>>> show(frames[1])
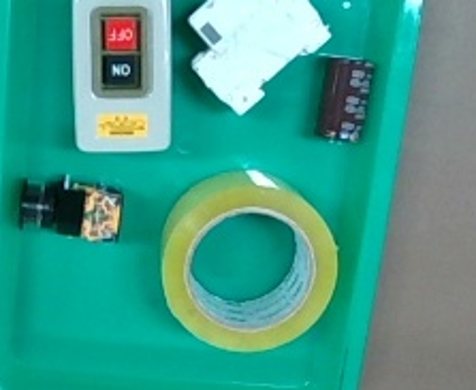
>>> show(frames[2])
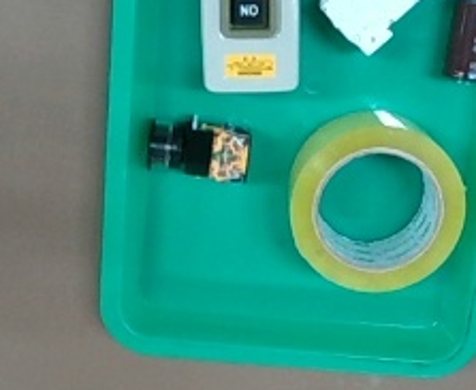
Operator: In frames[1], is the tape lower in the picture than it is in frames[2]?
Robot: Yes
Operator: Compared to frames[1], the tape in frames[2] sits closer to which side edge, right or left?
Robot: Right
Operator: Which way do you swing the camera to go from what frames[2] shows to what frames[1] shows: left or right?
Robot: Right
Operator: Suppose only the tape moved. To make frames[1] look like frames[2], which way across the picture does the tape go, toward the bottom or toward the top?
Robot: Toward the top
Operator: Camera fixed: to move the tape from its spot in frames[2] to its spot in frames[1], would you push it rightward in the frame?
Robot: No
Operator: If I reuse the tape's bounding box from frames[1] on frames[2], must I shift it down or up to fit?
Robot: Up
